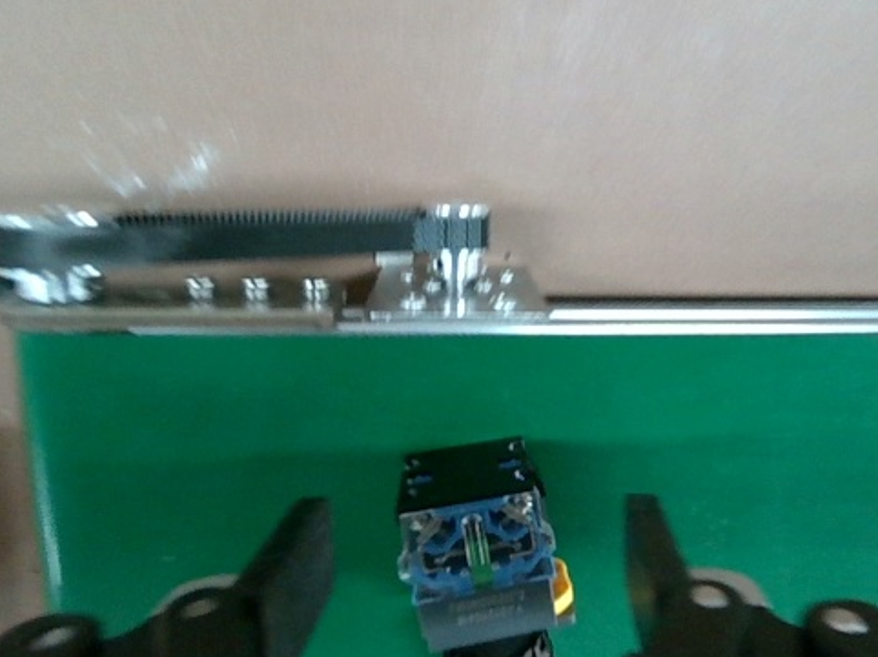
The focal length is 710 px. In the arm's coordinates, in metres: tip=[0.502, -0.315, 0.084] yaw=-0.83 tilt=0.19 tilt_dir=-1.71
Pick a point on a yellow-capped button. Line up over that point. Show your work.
Yellow-capped button: pixel (479, 563)
Spot straight below the gripper: (477, 518)
Offset right in the picture ≈ -0.001 m
Offset up in the picture ≈ -0.009 m
Picture right, in the arm's axes = (cos(yaw), sin(yaw)) = (cos(-0.83), sin(-0.83)) = (0.675, -0.738)
Picture up, in the arm's axes = (-sin(yaw), cos(yaw)) = (0.738, 0.675)
Move = offset right × picture right + offset up × picture up = -0.001 × (0.675, -0.738) + (-0.009) × (0.738, 0.675) = (-0.007, -0.005) m
Goal = tip + move = (0.502, -0.315) + (-0.007, -0.005) = (0.495, -0.320) m
Distance to move = √((-0.007)² + (-0.005)²) = 0.009 m
Lined up already (within 0.02 m)? 0.009 < 0.02, so yes
